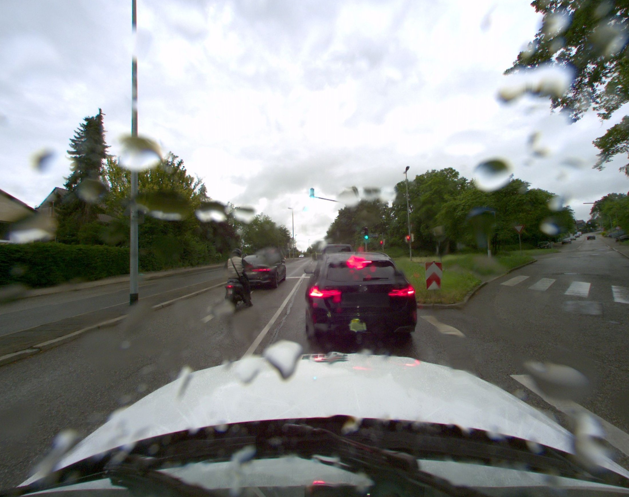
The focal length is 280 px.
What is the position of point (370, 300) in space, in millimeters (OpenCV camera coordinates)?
(867, 788, 4236)

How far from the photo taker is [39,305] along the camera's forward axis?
9760 millimetres

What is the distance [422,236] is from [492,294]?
43.2m

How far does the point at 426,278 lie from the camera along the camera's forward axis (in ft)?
24.7

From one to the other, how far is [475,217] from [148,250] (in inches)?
991

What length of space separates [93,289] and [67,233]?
48.6ft

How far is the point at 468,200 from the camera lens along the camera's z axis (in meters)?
17.9

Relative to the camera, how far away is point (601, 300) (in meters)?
7.10

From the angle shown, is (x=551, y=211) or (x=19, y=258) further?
(x=551, y=211)

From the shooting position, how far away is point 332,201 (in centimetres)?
1989

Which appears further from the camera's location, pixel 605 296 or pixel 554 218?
pixel 554 218

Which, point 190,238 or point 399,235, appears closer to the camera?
point 190,238

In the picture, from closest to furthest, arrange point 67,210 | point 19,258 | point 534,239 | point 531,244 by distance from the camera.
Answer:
point 19,258 → point 67,210 → point 531,244 → point 534,239

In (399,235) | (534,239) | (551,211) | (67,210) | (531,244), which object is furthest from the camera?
(534,239)

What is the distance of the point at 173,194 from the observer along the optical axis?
26267 mm

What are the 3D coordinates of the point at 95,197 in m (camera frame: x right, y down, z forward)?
(-20.22, -4.64, 26.29)

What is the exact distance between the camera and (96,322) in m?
6.12

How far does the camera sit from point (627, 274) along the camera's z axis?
11.5 metres

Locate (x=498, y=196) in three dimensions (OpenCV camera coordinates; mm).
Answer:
(11795, -3302, 17431)

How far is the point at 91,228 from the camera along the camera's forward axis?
78.0ft

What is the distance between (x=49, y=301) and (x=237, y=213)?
63.4m

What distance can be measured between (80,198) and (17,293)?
16600 millimetres

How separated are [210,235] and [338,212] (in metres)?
41.0
